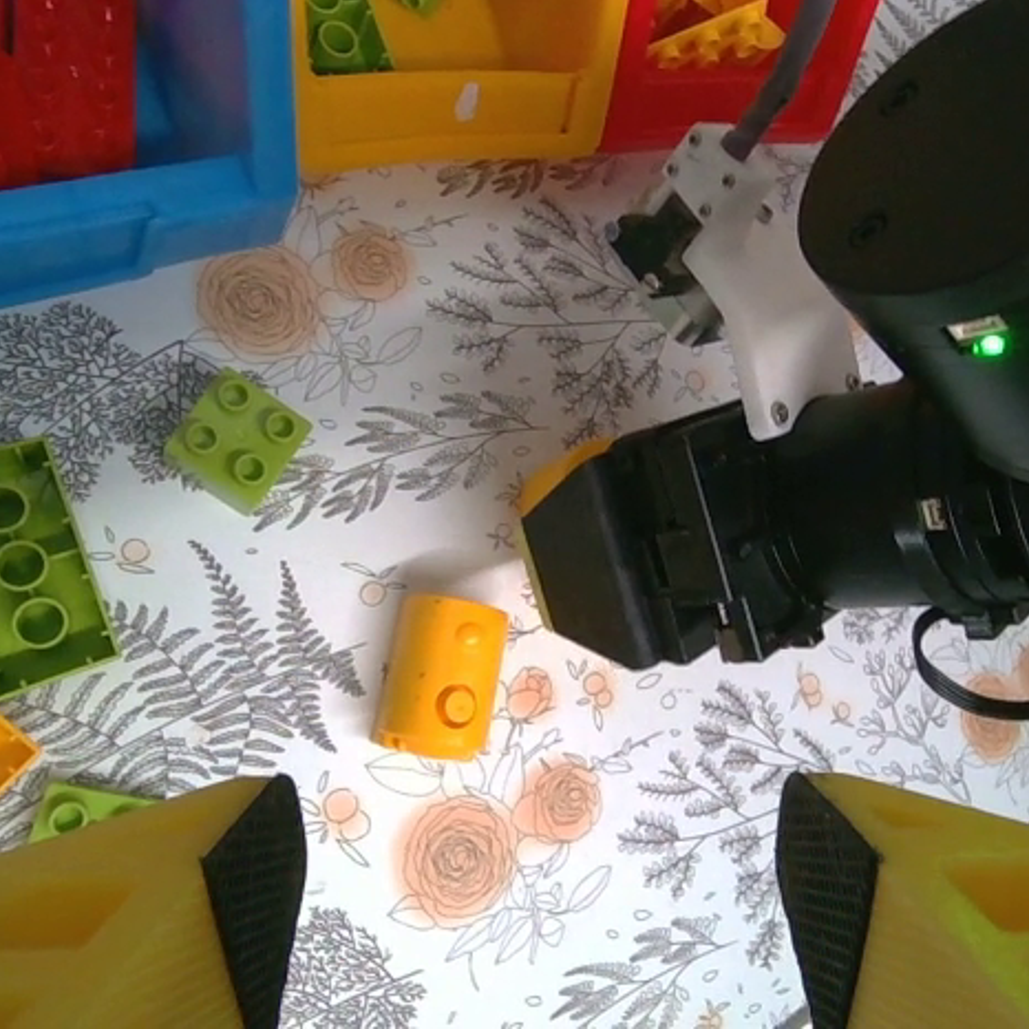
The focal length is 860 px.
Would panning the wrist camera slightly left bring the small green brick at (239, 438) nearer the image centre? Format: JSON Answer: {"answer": "yes"}
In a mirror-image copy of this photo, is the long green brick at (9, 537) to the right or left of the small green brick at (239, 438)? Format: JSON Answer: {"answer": "right"}
